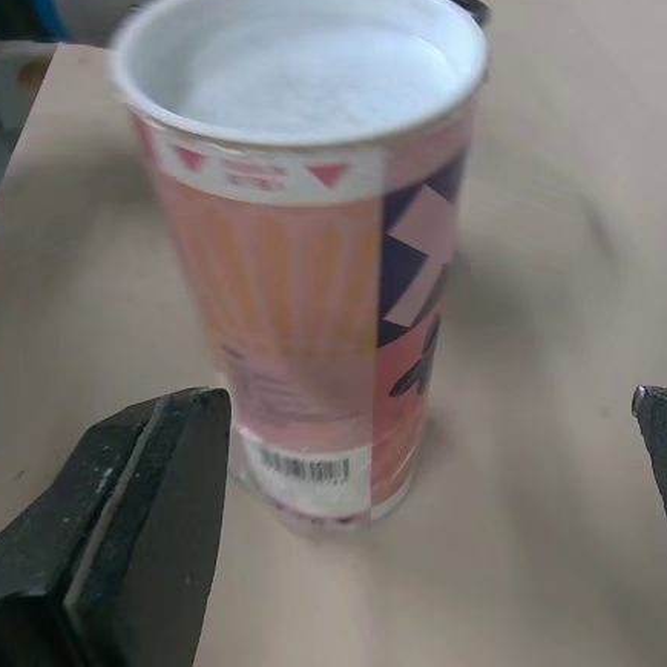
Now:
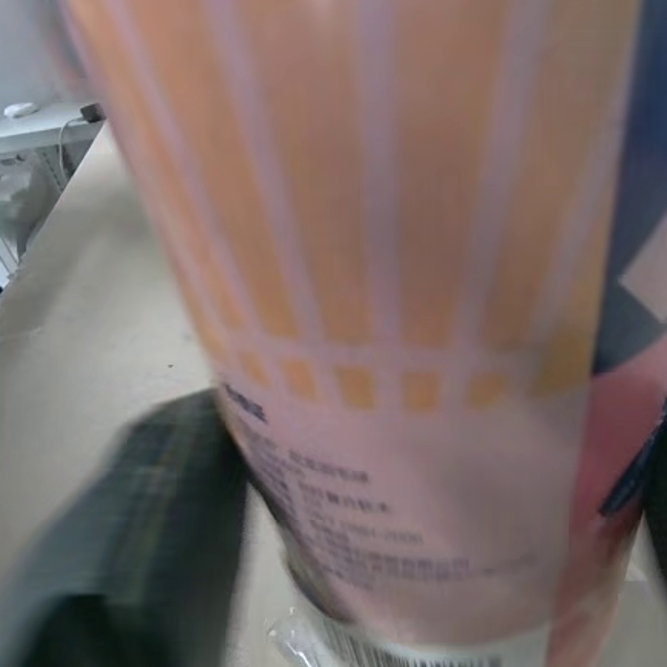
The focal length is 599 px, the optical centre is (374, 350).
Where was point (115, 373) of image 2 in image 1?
[96, 297]
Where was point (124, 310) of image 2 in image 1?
[97, 250]
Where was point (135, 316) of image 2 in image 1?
[106, 255]
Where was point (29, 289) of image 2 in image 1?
[16, 230]
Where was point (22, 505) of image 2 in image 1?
[41, 385]
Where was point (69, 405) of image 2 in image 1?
[64, 319]
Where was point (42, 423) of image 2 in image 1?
[46, 332]
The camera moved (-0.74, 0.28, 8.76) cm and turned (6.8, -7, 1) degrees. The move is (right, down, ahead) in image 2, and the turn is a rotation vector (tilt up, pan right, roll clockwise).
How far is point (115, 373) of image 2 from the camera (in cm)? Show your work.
Match in image 1: (96, 297)
Lens distortion: small
Without the rotation = (96, 297) rotated by (-6.8, 7, -1) degrees = (181, 373)
Parallax in x = 181 - 115 = 66 px
Pixels from centre = 181 - 374 = -193 px
Depth = (focal length · move right - pixels from centre · move ahead) / parallax = (599 · (-0.74) - (-193) · 8.76) / 66 = (-443.26 - (-1690.68)) / 66 = 1247.42 / 66 = 18.9 cm
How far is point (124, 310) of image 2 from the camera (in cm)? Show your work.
Match in image 1: (97, 250)
Lens distortion: small
Without the rotation = (97, 250) rotated by (-6.8, 7, -1) degrees = (183, 329)
Parallax in x = 183 - 124 = 59 px
Pixels from centre = 183 - 374 = -191 px
Depth = (focal length · move right - pixels from centre · move ahead) / parallax = (599 · (-0.74) - (-191) · 8.76) / 59 = (-443.26 - (-1673.16)) / 59 = 1229.9 / 59 = 20.8 cm
